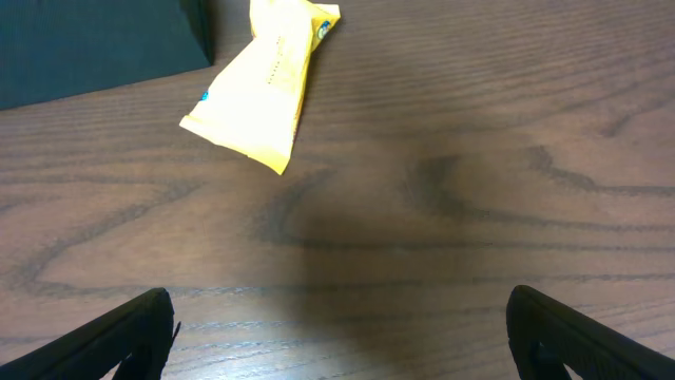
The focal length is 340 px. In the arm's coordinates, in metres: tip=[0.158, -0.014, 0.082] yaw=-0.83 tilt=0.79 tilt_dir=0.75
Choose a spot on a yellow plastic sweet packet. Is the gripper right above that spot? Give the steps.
Yellow plastic sweet packet: at (245, 116)
Where the gripper would land: (335, 315)
Error right in the picture ≈ -0.054 m
Error up in the picture ≈ 0.110 m
Picture right, in the arm's axes = (cos(yaw), sin(yaw)) = (cos(-0.83), sin(-0.83)) = (0.675, -0.738)
Picture up, in the arm's axes = (-sin(yaw), cos(yaw)) = (0.738, 0.675)
Move = error right × picture right + error up × picture up = -0.054 × (0.675, -0.738) + 0.110 × (0.738, 0.675) = (0.045, 0.114) m
New position = tip + move = (0.158, -0.014) + (0.045, 0.114) = (0.203, 0.100) m
Length of the move = √(0.045² + 0.114²) = 0.123 m
Lined up (within 0.02 m)? 0.123 ≥ 0.02, so no
